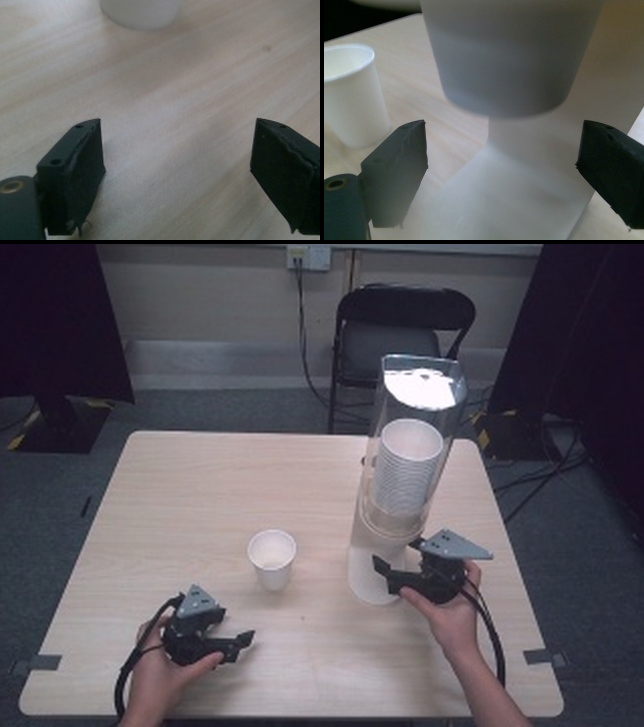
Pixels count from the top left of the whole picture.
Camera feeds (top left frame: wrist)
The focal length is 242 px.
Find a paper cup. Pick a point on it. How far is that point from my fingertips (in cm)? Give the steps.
Where the fingertips would meet: at (175, 136), depth ≈ 11.4 cm
Paper cup: at (141, 6), depth ≈ 13.7 cm
Ahead = object depth - fingertip depth = 13.7 - 11.4 = 2.3 cm
Right of the fingertips ≈ -1.7 cm
Down from the fingertips ≈ -7.3 cm
Distance = √(ahead² + right² + down²) = √(2.3² + (-1.7)² + (-7.3)²) = 7.8 cm
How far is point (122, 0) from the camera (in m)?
0.138
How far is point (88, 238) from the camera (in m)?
0.095
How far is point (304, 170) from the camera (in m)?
0.068
